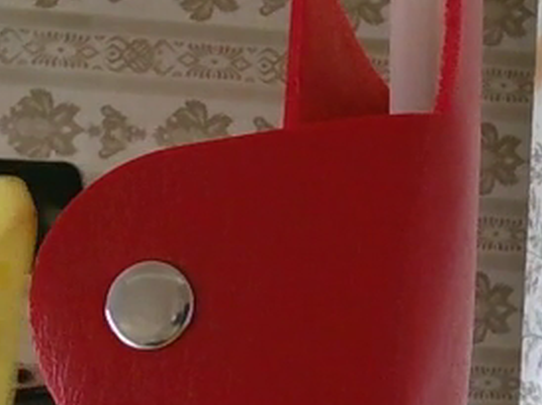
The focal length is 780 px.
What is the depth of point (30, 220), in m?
0.15
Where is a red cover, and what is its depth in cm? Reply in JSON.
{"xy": [307, 398], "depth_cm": 8.9}
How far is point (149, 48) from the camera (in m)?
0.69
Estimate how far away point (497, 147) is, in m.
0.73
